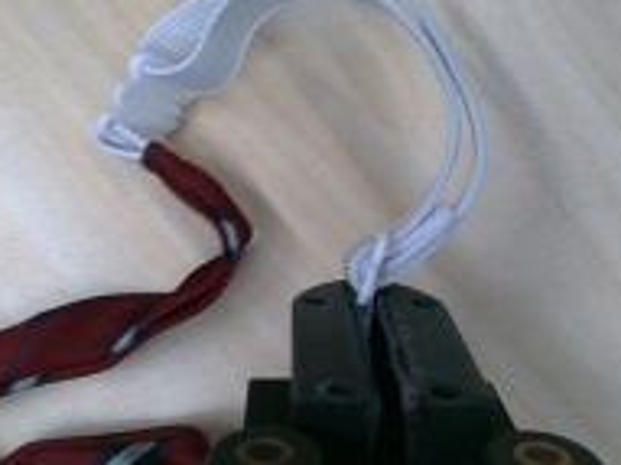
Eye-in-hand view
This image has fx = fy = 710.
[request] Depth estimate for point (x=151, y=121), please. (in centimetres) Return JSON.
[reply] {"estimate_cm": 14.2}
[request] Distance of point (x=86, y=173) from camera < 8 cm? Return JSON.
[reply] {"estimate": false}
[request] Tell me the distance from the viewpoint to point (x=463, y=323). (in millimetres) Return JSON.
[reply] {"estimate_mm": 138}
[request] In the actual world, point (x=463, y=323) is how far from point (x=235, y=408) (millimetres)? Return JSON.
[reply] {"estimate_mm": 48}
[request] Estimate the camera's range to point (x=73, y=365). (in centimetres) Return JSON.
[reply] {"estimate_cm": 13.5}
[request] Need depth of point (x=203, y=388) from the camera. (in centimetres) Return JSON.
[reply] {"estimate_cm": 14.0}
